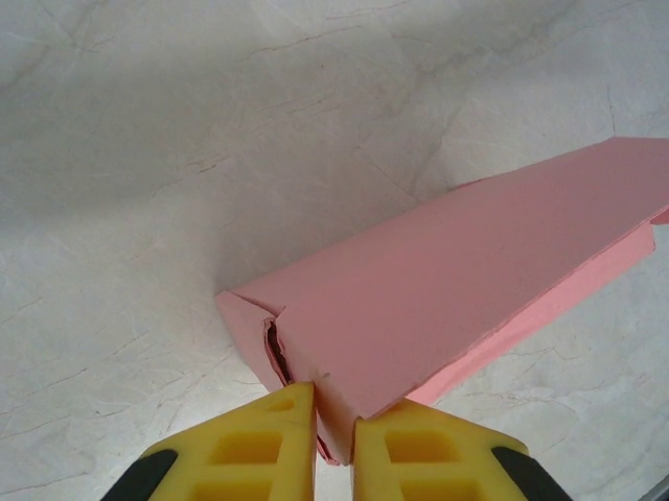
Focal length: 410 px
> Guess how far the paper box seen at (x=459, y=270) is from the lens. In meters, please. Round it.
~0.11 meters
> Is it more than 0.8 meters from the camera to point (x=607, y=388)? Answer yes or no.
No
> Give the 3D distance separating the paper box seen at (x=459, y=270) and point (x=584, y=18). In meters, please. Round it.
~0.29 meters
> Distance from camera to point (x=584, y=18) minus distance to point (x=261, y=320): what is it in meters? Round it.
~0.17 meters
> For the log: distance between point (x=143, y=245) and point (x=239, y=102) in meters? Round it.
~0.08 meters
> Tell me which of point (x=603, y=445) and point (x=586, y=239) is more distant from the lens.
Point (x=603, y=445)
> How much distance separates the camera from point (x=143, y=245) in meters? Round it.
~0.18 meters
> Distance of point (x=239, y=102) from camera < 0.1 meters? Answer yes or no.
No
